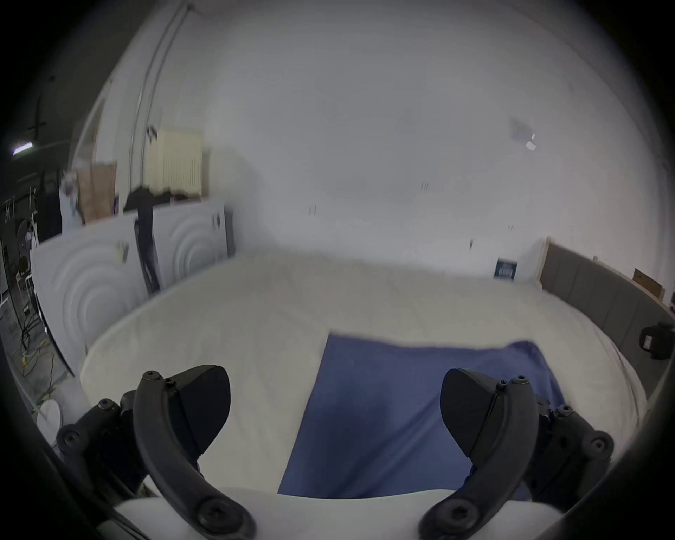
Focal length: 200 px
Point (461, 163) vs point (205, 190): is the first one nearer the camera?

yes

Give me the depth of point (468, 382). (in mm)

Depth: 67mm.

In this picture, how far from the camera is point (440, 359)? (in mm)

Roughly 425mm.

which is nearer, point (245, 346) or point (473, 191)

Point (245, 346) is nearer the lens.

